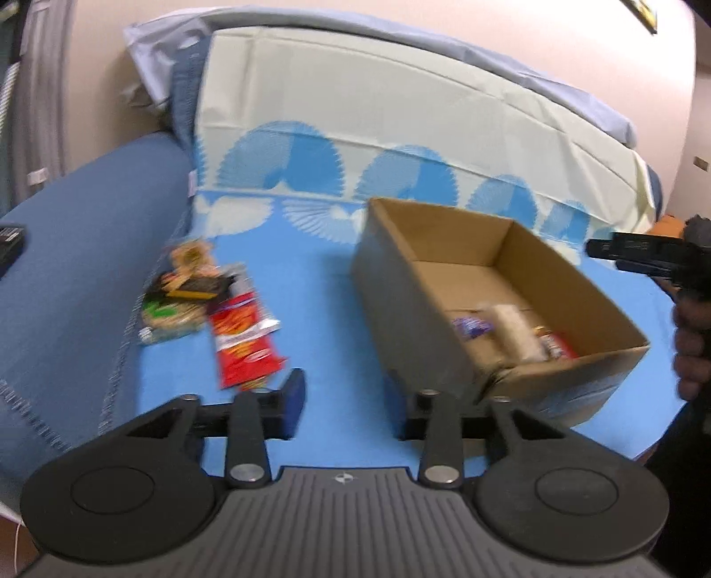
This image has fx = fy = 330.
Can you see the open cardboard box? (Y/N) Y
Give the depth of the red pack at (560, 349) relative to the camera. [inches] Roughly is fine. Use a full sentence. Looking through the camera, the red pack at (560, 349) is about 14 inches away.
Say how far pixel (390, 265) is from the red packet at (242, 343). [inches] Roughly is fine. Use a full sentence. The segment joining pixel (390, 265) and the red packet at (242, 343) has a length of 7 inches.
